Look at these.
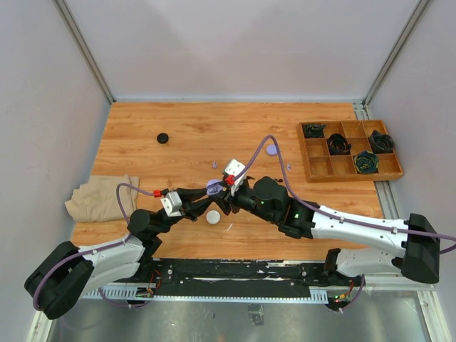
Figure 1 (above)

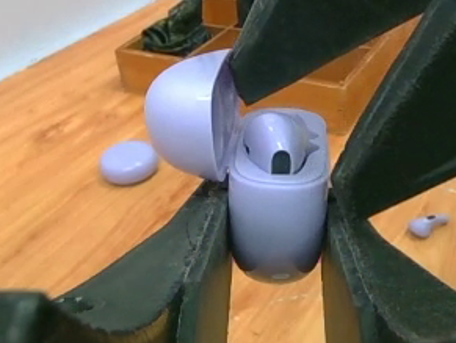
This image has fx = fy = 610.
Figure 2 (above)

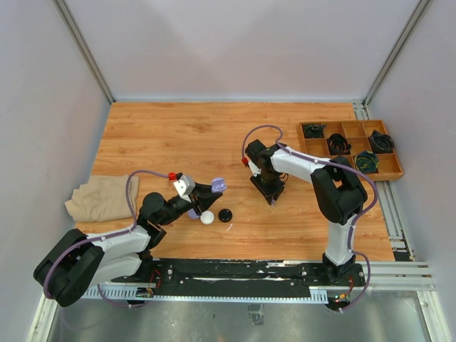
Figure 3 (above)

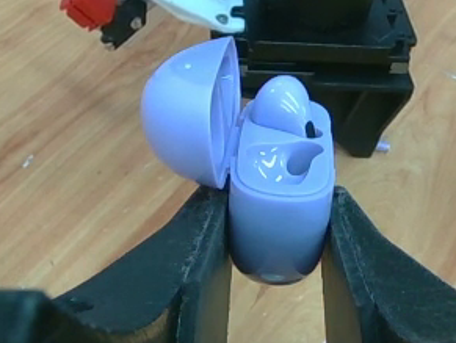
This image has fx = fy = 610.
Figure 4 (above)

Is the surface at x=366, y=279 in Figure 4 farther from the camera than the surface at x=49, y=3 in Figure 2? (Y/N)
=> N
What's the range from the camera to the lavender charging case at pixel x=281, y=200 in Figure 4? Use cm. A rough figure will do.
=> 11 cm
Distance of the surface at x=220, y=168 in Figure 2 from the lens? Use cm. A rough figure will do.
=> 12 cm
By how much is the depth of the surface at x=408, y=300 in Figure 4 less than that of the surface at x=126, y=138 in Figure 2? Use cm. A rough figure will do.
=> 51 cm
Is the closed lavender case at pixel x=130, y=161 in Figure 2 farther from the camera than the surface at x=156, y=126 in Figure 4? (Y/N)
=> Y
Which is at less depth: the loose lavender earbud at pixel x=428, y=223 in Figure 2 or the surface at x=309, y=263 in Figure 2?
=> the surface at x=309, y=263 in Figure 2
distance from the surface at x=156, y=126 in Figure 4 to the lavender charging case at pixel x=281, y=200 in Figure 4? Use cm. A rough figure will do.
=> 3 cm
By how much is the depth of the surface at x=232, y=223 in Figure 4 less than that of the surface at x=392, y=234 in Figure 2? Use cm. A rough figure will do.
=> 32 cm
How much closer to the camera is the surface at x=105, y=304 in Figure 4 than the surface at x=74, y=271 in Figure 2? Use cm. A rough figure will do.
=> 37 cm
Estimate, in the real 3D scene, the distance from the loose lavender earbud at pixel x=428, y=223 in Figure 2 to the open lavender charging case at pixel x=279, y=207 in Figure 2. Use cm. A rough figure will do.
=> 34 cm
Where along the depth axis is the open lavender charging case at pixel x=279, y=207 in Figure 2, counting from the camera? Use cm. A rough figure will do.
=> 12 cm
